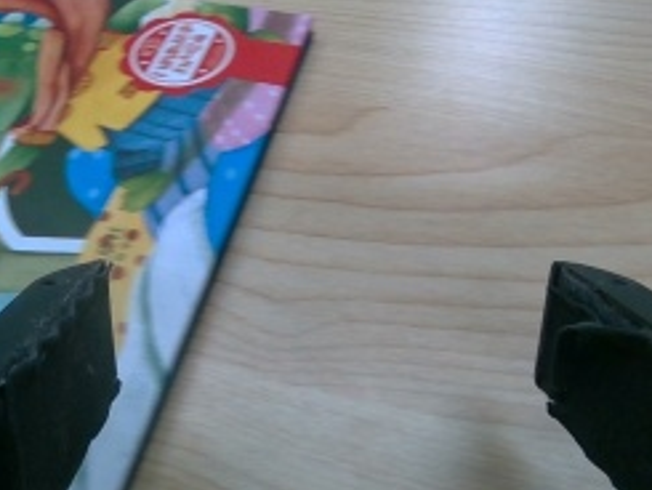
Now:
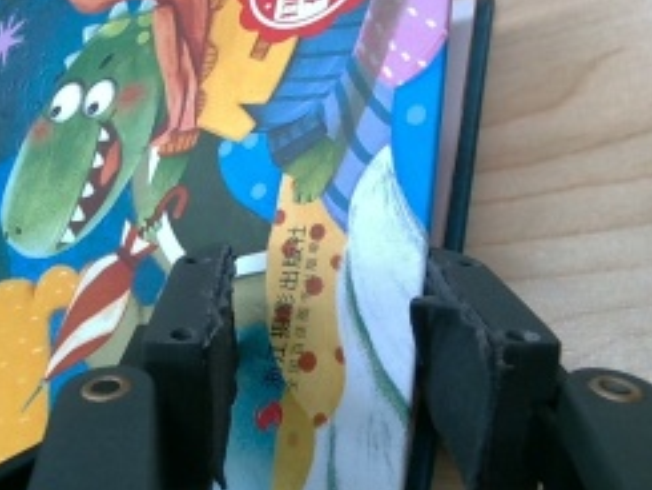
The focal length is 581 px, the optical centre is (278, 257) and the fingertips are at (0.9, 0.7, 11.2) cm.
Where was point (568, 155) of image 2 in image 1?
[332, 175]
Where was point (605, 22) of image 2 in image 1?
[379, 83]
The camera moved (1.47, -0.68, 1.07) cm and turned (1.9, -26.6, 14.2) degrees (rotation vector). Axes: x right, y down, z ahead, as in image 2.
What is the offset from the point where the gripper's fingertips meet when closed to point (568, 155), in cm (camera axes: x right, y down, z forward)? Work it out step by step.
Match in image 1: (332, 175)
Lens distortion: small
Corrected for the turn = (332, 175) rotated by (-1.9, 26.6, -14.2) degrees = (610, 133)
Parallax in x = 610 − 568 = 42 px
Pixels from centre = 610 − 278 = 332 px
Depth = (focal length × move right − pixels from centre × move ahead) / parallax = (581 × 1.47 − 332 × 1.07) / 42 = (854.07 − 355.24) / 42 = 498.83 / 42 = 11.9 cm
Right of the camera = (x − centre x) × depth / focal length = (568 − 278) × 11.9 / 581 = 5.9 cm
Down from the camera = (y − centre y) × depth / focal length = (155 − 257) × 11.9 / 581 = -2.1 cm
Offset = (right, down, depth) − fingertips = (5.9, -2.1, 11.9) − (0.9, 0.7, 11.2) = (5.0, -2.8, 0.7) cm
Is that point where the fingertips would close? no
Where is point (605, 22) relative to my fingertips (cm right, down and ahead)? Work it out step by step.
Match in image 1: (379, 83)
Lens distortion: small
Corrected for the turn = (379, 83) rotated by (-1.9, 26.6, -14.2) degrees = (642, 11)
Parallax in x = 642 − 605 = 37 px
Pixels from centre = 642 − 278 = 364 px
Depth = (focal length × move right − pixels from centre × move ahead) / parallax = (581 × 1.47 − 364 × 1.07) / 37 = (854.07 − 389.48) / 37 = 464.59 / 37 = 12.6 cm
Right of the camera = (x − centre x) × depth / focal length = (605 − 278) × 12.6 / 581 = 7.1 cm
Down from the camera = (y − centre y) × depth / focal length = (22 − 257) × 12.6 / 581 = -5.1 cm
Offset = (right, down, depth) − fingertips = (7.1, -5.1, 12.6) − (0.9, 0.7, 11.2) = (6.2, -5.8, 1.4) cm
Is that point where the fingertips would close? no
